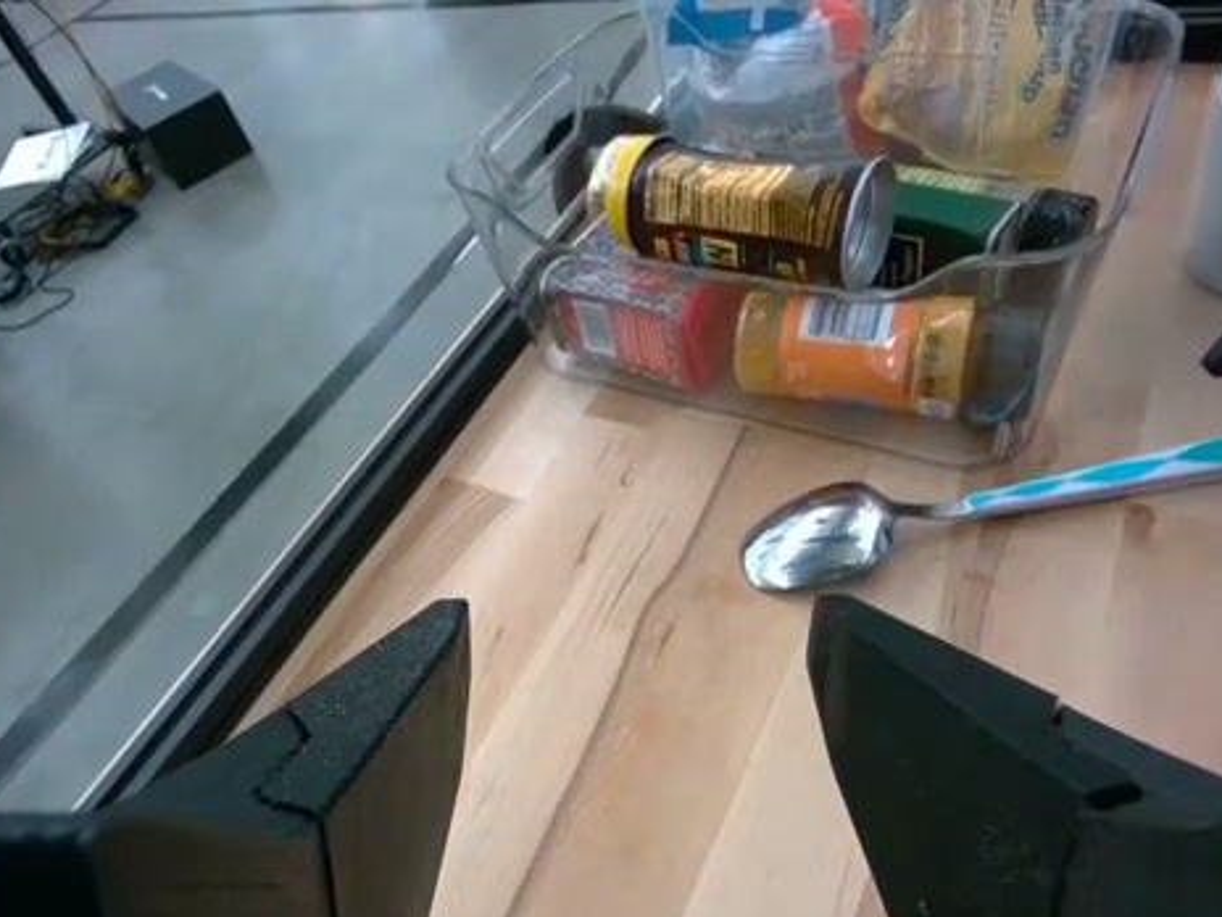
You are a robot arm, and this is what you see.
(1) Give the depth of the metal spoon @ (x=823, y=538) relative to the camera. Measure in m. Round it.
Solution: 0.32 meters
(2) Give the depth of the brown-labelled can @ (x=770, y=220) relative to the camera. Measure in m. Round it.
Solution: 0.32 meters
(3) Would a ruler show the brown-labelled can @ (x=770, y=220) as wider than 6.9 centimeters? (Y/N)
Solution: N
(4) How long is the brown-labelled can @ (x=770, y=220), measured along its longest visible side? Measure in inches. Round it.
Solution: 5 inches
